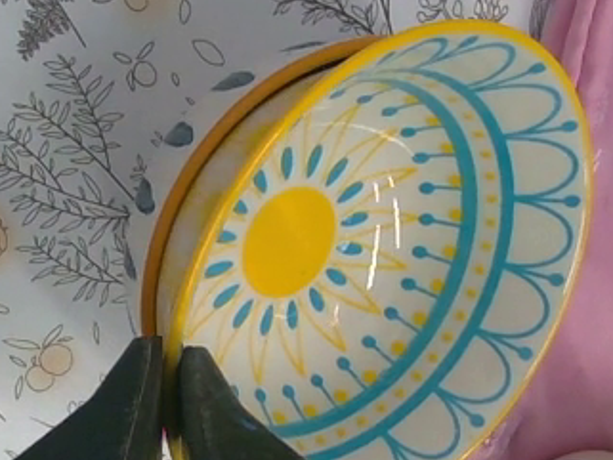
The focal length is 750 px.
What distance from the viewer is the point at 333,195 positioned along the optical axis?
0.213 m

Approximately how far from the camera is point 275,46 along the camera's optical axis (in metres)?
0.215

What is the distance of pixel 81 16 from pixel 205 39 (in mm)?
34

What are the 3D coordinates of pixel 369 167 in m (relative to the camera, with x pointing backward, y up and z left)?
(-0.211, 0.017, -0.016)

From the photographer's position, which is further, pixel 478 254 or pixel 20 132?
pixel 478 254

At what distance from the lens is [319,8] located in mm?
217

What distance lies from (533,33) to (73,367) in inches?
6.90

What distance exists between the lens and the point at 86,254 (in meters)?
0.206

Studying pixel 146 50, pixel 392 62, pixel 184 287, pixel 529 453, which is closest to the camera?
pixel 184 287

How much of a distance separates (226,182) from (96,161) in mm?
72

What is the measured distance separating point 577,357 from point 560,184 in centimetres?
10.7

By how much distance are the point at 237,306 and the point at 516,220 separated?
0.077 m

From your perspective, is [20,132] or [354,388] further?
[354,388]

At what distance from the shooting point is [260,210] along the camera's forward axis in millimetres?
204

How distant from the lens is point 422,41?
0.539ft

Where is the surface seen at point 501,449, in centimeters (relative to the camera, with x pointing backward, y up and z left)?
(-27.0, -7.6, -6.7)

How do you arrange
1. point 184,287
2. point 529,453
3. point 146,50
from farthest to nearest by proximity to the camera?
point 529,453, point 146,50, point 184,287

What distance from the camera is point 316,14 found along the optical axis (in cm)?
21.8

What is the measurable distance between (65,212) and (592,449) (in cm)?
21.7

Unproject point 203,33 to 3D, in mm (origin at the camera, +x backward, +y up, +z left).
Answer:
(-205, 53, 28)

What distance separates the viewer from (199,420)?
9.9cm

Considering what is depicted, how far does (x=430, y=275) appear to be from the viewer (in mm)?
218

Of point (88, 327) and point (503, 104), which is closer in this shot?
point (503, 104)
